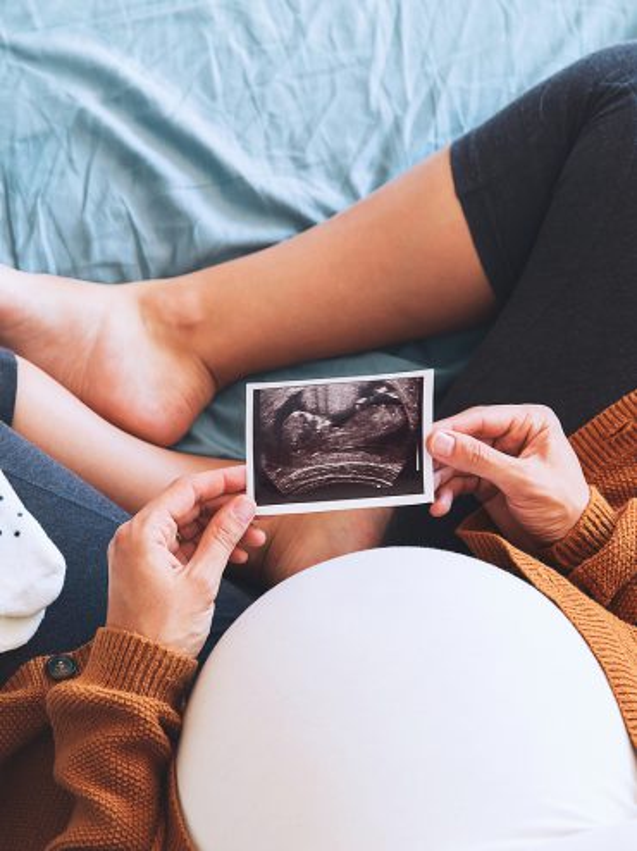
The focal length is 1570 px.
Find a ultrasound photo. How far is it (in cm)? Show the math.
Pixel: (340, 443)
Opposite edges: (248, 455), (429, 428)
Size in the image = √((429 - 248)² + (455 - 428)²) = 183 px
Actual size ≈ 10.7 cm
Depth = focal length × actual size / size in the image = 1570 × 10.7 / 183 = 91.8 cm
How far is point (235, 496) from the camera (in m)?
0.900
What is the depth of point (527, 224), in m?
1.022
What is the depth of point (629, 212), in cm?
96.1
